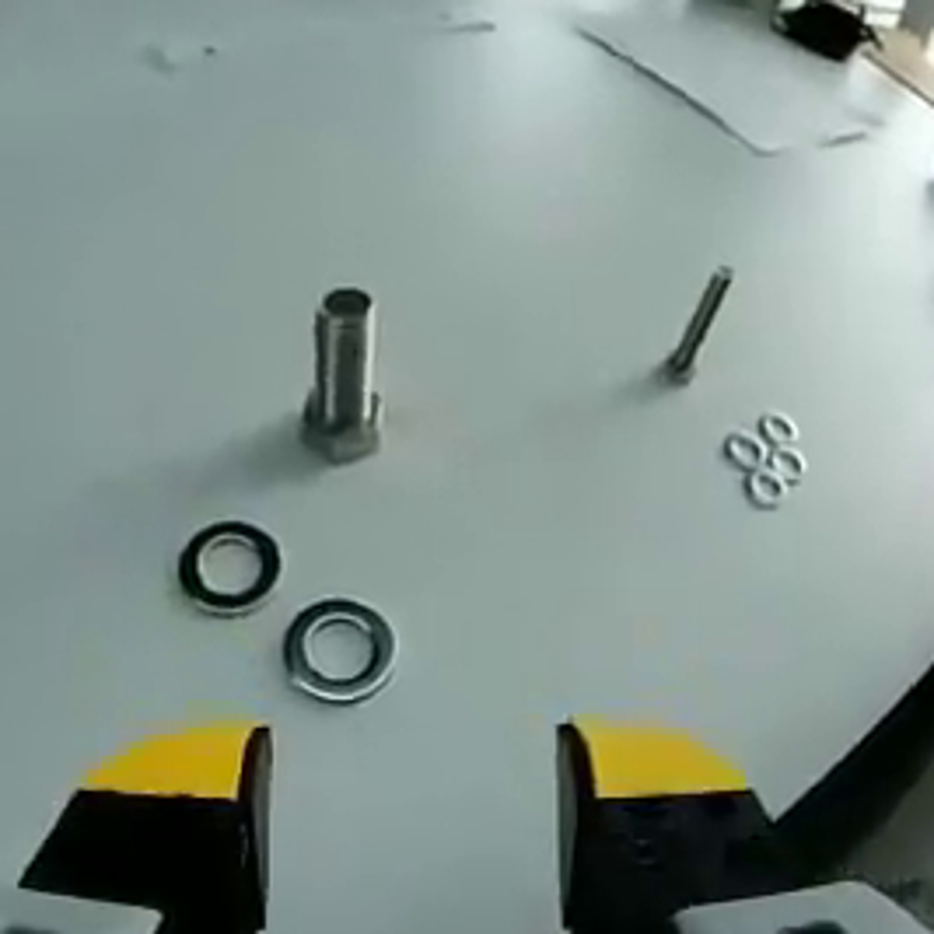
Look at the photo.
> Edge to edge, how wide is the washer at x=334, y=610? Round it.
4 cm
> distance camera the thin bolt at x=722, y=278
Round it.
28 cm
